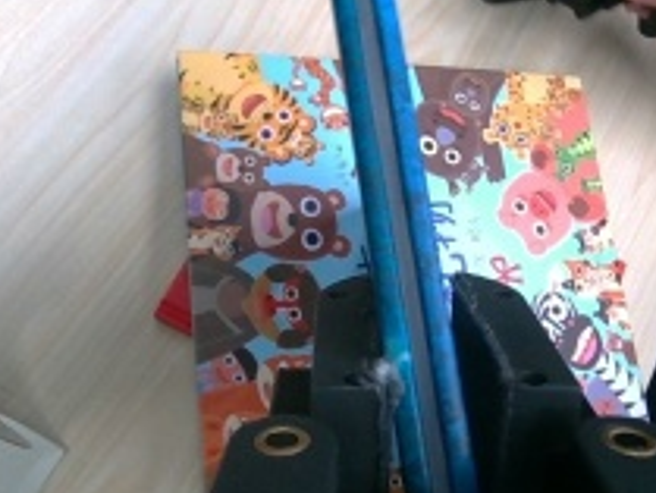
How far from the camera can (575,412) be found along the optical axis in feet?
0.248

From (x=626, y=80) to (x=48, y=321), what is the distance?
0.423 metres

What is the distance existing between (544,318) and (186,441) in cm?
21.0

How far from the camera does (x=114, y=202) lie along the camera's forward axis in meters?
0.373

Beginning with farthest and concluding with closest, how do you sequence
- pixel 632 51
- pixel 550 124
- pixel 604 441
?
pixel 632 51 > pixel 550 124 > pixel 604 441

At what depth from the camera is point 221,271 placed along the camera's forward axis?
0.344 meters

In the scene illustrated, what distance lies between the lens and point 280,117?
1.244 feet

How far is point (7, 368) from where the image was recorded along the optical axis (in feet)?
1.103

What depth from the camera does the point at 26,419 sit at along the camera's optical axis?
1.088 feet

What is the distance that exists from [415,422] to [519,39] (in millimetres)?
451

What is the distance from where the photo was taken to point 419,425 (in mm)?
81

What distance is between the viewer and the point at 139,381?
1.151 feet

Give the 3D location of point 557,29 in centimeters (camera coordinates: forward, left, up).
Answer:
(49.2, -16.6, 15.6)

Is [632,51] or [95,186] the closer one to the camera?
[95,186]

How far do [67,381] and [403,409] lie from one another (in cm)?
29.9

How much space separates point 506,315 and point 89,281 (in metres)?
0.303

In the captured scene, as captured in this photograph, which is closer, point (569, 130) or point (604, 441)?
point (604, 441)

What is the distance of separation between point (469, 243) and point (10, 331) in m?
0.247

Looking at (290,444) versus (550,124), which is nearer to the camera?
(290,444)

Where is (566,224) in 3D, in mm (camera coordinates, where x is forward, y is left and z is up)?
(409, -145, 13)

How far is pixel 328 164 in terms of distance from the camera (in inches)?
14.89

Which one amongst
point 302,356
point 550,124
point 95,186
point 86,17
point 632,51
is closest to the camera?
point 302,356

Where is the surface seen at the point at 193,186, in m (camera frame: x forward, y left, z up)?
(0.353, 0.069, 0.030)
